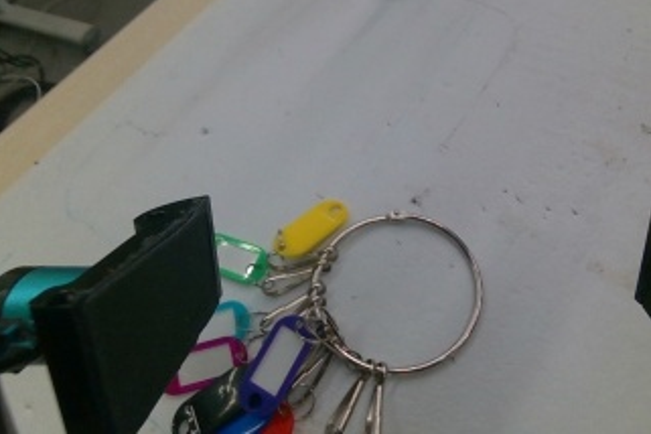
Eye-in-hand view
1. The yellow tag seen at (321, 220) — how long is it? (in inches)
Based on the photo, the length of the yellow tag seen at (321, 220) is estimated at 1.9 in.
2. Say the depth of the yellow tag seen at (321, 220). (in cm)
The camera sees the yellow tag seen at (321, 220) at a depth of 25.2 cm.
